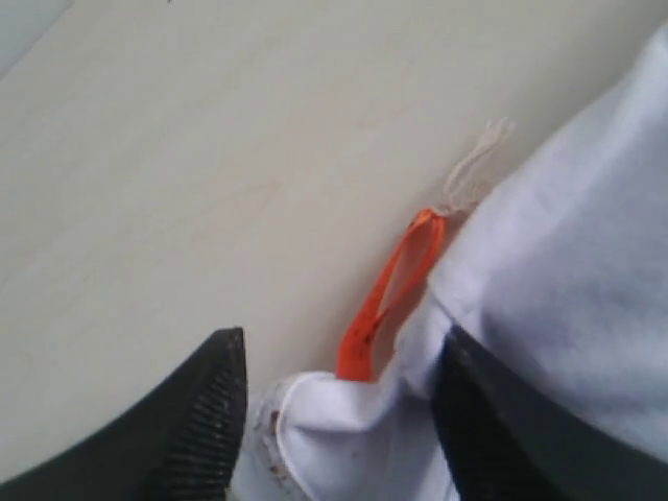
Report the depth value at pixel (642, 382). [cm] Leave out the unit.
10.7
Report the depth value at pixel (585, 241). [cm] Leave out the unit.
11.8
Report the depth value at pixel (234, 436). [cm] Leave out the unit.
10.7
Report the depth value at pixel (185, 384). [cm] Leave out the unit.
8.9
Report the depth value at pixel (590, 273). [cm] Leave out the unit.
11.6
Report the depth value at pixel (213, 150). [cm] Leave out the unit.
19.5
